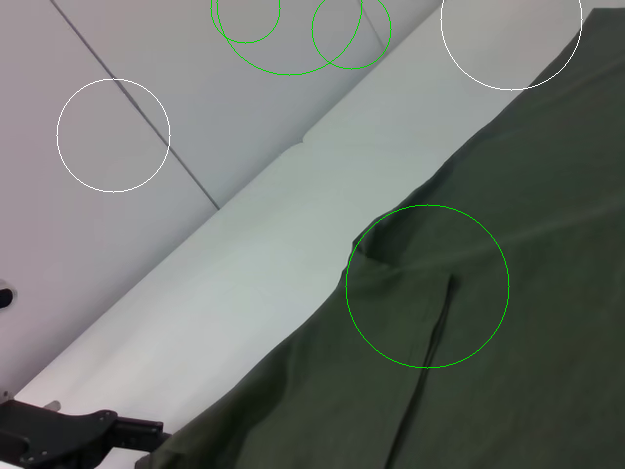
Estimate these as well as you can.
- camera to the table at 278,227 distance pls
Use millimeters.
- ~720 millimeters
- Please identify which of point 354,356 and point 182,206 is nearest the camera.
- Point 354,356
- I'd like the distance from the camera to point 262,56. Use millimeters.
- ~893 millimeters
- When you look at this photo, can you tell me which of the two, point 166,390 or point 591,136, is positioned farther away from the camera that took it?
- Point 166,390
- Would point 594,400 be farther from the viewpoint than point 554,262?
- No
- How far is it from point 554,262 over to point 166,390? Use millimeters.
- ~376 millimeters
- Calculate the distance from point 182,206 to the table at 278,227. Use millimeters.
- ~221 millimeters
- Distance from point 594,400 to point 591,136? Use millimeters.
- ~261 millimeters
